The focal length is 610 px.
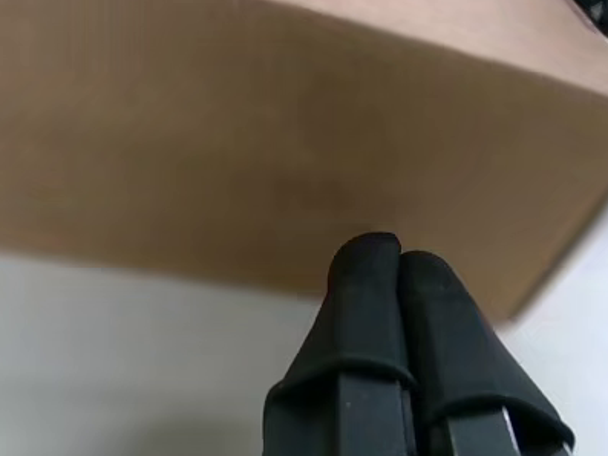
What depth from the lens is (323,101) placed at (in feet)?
0.29

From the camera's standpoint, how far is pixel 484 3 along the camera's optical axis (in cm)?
10.6

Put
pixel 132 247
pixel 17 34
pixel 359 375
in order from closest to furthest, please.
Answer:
pixel 359 375 < pixel 17 34 < pixel 132 247

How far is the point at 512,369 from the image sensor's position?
6.4 cm

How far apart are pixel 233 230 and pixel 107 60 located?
1.30 inches

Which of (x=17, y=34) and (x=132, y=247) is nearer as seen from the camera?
(x=17, y=34)

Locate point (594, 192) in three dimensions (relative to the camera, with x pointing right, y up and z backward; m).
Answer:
(0.052, 0.006, -0.105)

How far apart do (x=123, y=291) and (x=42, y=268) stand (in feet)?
0.05

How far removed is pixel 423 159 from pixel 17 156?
6.4 cm

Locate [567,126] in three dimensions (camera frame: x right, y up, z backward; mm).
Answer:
(42, 16, -93)

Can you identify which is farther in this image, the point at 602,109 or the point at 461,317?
the point at 602,109

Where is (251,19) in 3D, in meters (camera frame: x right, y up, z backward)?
(-0.007, 0.027, -0.080)

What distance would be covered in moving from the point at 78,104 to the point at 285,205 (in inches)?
1.35

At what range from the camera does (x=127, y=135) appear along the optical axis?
9.4 centimetres

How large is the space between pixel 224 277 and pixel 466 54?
5.6 centimetres

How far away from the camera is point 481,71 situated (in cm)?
8.6

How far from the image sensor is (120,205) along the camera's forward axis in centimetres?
10.3

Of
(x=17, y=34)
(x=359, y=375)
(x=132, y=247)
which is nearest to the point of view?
(x=359, y=375)

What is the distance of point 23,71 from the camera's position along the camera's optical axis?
0.09 meters

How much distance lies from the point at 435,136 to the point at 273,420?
0.167ft

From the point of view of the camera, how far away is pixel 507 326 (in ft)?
0.43

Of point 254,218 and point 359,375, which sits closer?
point 359,375

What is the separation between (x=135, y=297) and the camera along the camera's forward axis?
0.351 ft
